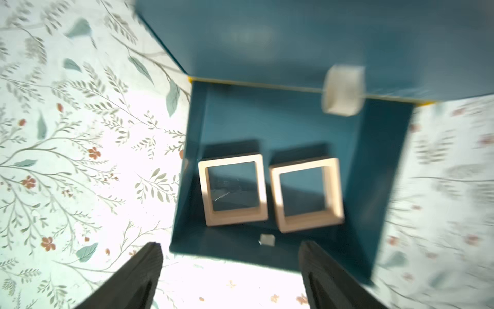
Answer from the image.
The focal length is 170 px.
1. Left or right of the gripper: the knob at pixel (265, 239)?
right
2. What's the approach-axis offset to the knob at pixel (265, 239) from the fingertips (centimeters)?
6.2
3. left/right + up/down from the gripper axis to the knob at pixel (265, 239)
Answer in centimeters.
3.3 right / 7.1 down
